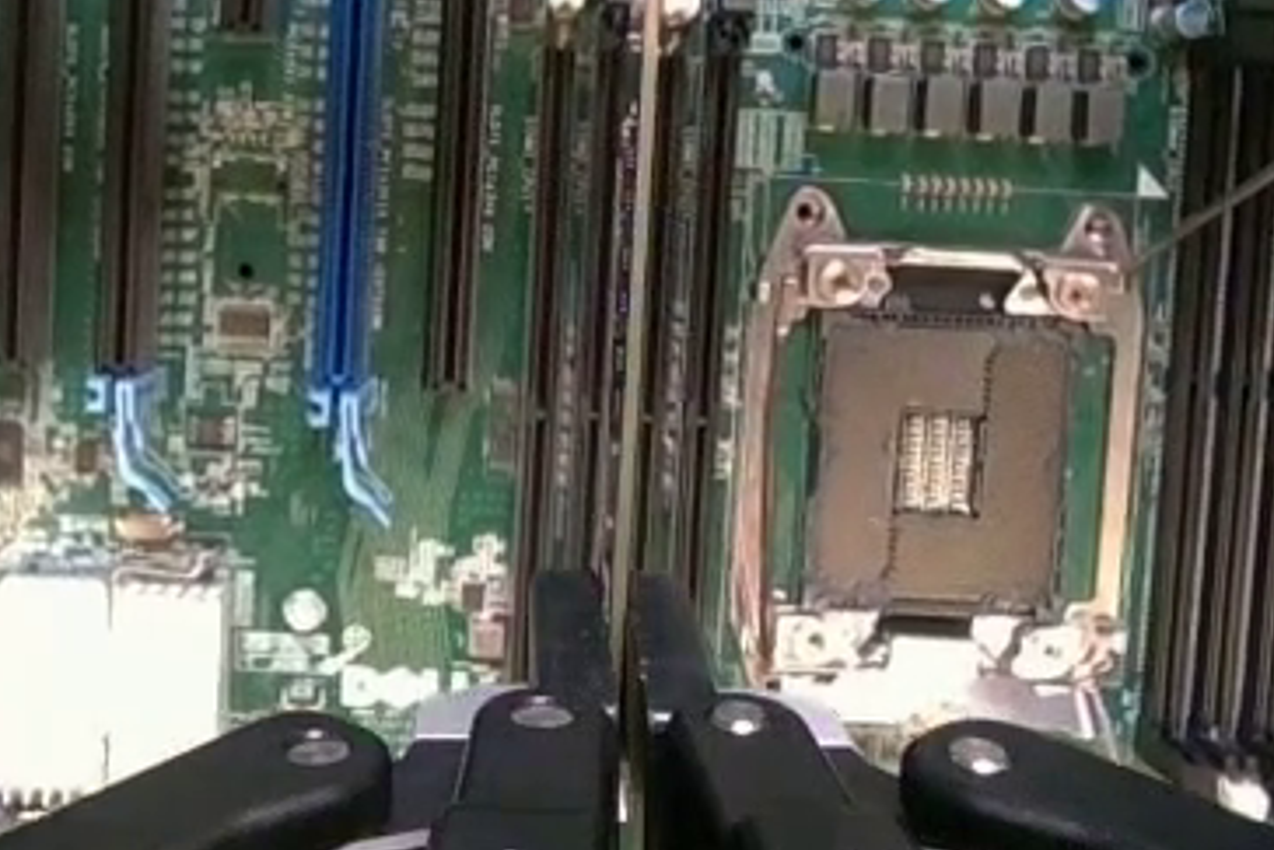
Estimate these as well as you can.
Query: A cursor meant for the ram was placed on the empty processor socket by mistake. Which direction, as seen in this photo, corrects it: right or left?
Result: Left.
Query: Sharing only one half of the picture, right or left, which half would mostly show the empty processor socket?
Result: Right.
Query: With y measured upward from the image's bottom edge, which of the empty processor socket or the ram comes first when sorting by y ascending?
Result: The empty processor socket.
